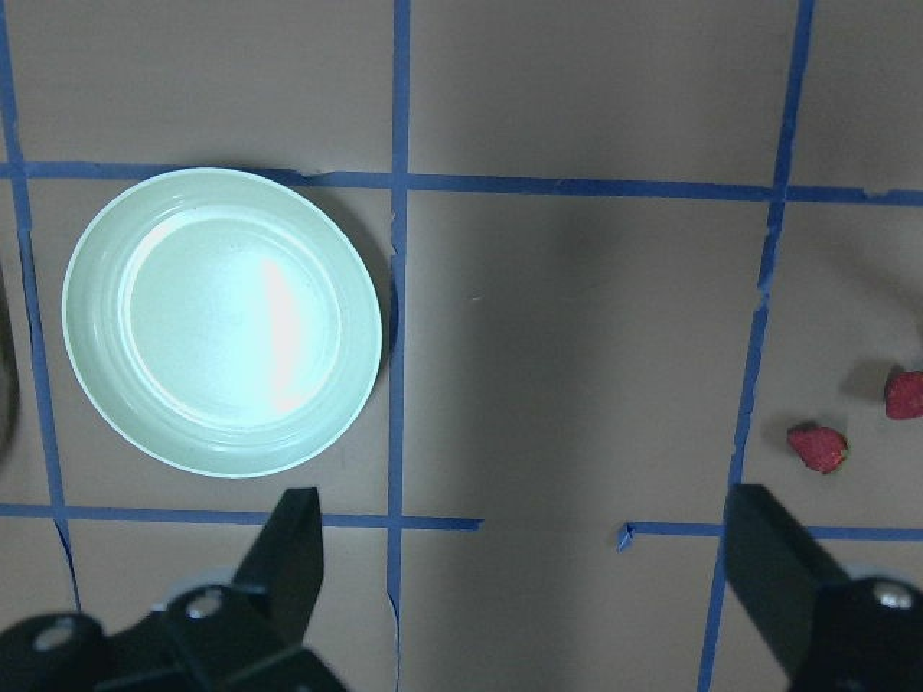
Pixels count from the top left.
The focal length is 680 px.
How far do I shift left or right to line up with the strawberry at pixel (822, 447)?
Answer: Right 21.1 cm.
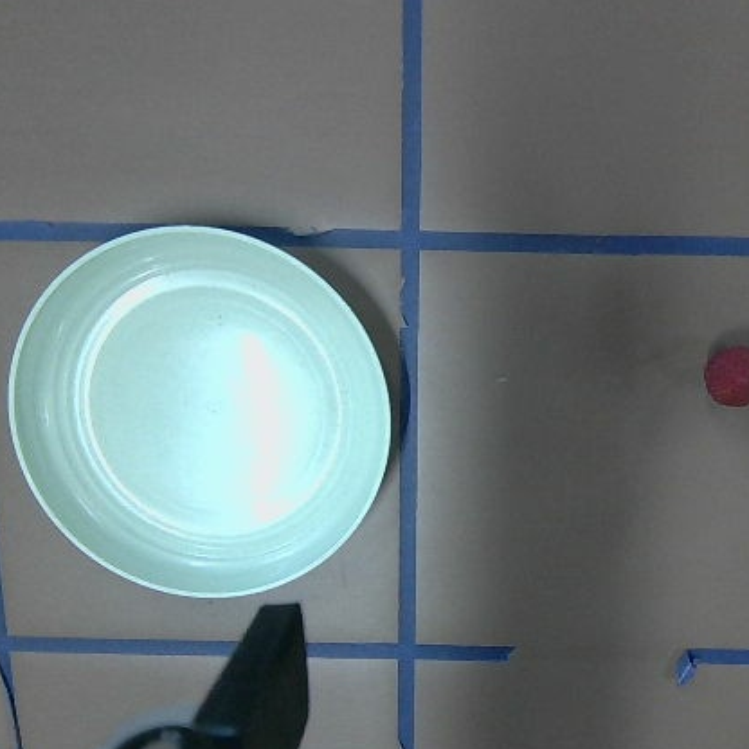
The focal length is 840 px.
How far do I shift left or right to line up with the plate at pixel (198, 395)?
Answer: Left 17.6 cm.
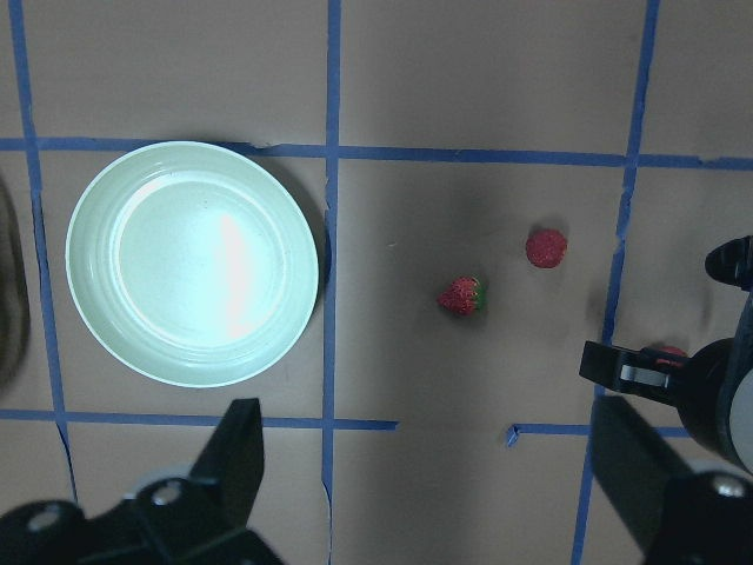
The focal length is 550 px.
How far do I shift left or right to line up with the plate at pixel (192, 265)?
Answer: Left 17.5 cm.
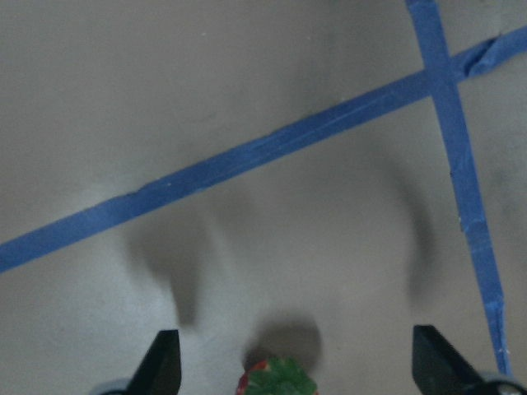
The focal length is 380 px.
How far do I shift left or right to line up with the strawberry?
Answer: Left 0.7 cm.
